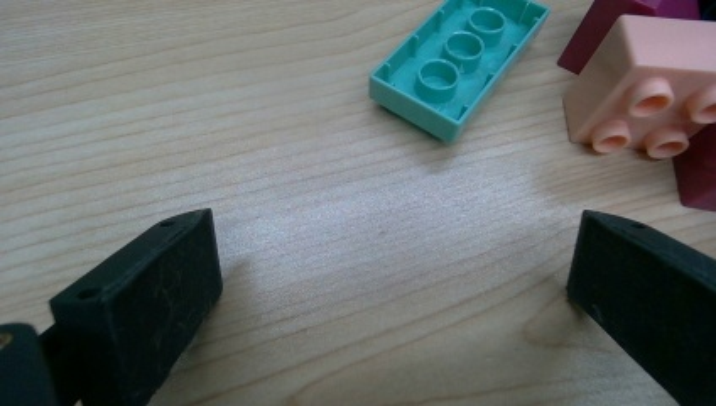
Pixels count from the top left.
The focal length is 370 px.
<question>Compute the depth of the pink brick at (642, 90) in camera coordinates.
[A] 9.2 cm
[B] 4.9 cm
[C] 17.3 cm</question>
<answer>A</answer>
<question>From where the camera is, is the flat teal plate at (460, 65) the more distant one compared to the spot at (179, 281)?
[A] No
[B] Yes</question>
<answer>B</answer>
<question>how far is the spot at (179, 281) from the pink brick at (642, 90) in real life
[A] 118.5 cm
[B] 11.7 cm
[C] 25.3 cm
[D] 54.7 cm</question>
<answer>B</answer>
